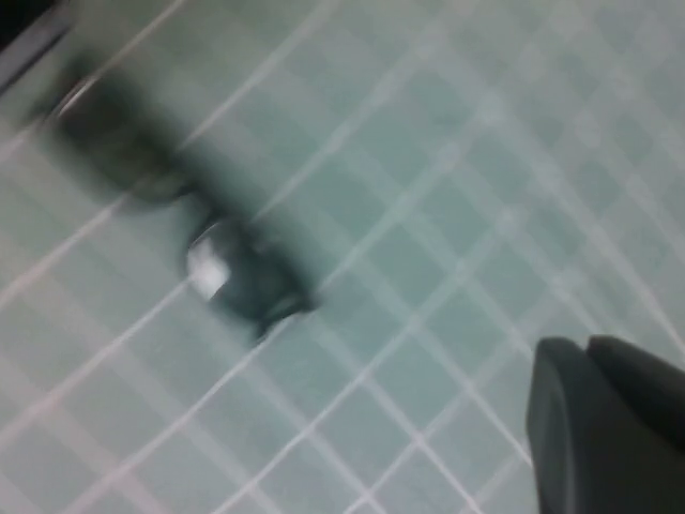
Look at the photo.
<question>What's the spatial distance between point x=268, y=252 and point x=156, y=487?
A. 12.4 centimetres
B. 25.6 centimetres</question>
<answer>A</answer>
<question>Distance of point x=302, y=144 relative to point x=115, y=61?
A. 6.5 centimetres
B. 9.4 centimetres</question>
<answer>B</answer>
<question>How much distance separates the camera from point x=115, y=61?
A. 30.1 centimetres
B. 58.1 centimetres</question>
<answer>A</answer>
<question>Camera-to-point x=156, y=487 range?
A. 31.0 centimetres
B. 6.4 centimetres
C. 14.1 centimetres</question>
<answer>A</answer>
